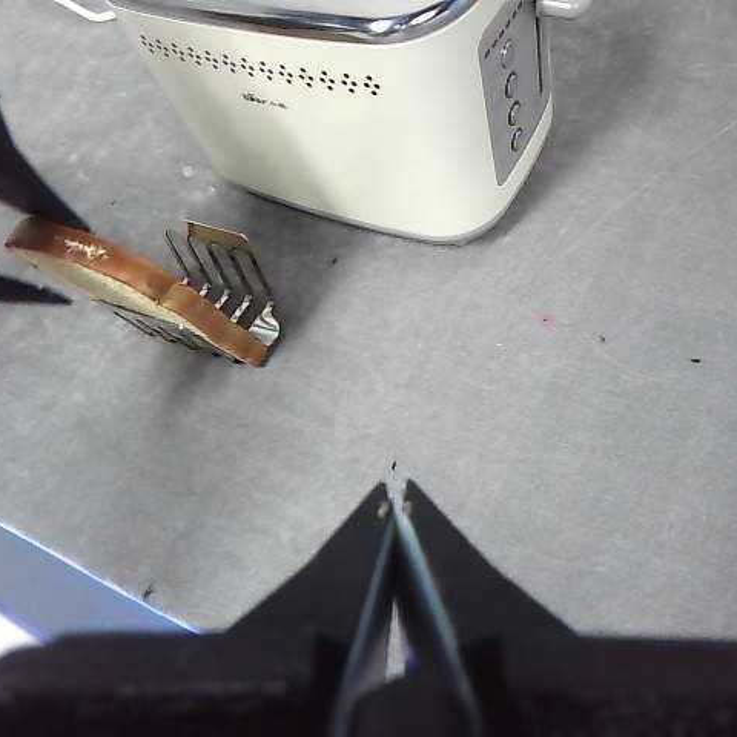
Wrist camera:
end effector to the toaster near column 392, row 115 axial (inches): 11.5
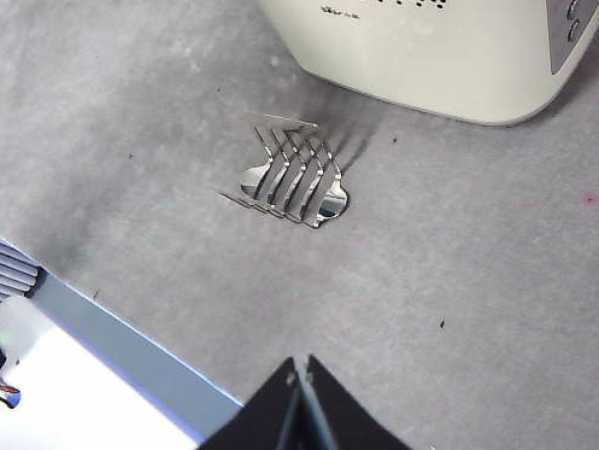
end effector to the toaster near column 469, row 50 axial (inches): 10.4
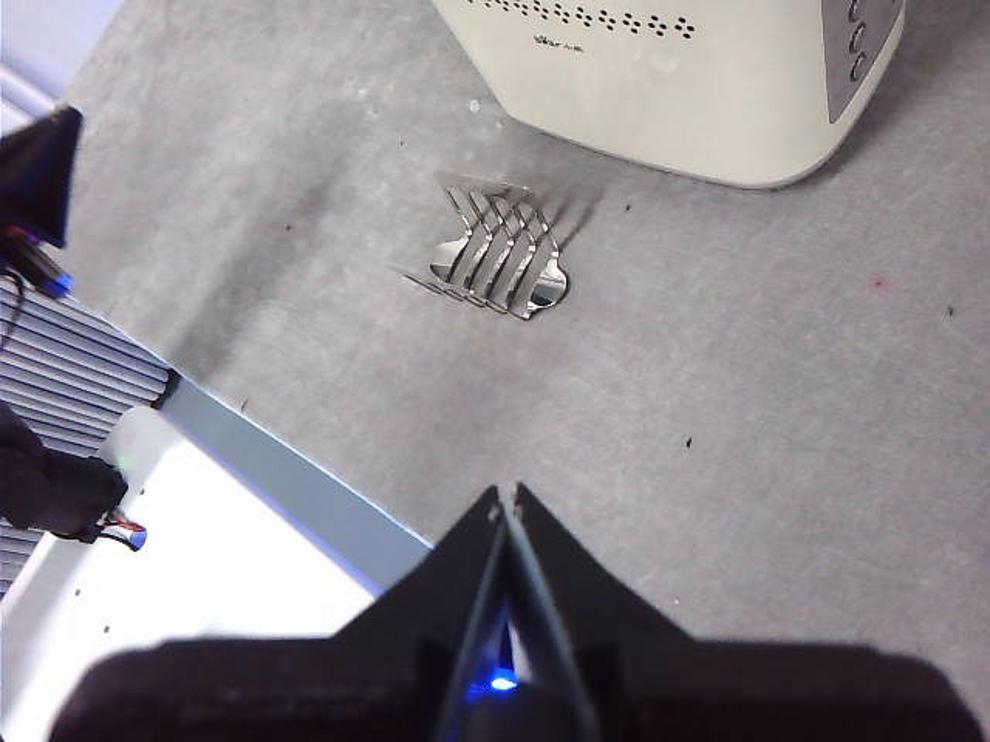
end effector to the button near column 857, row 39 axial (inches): 10.7
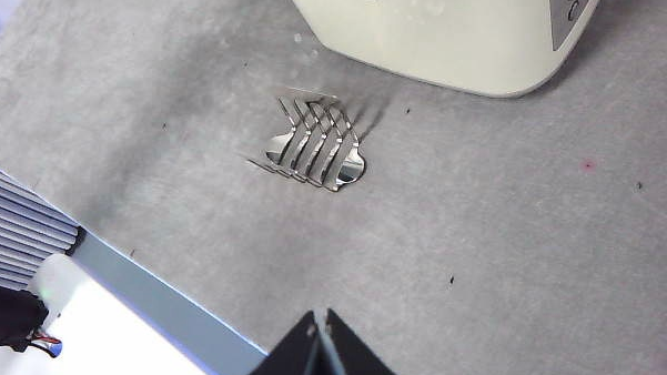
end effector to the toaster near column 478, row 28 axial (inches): 10.4
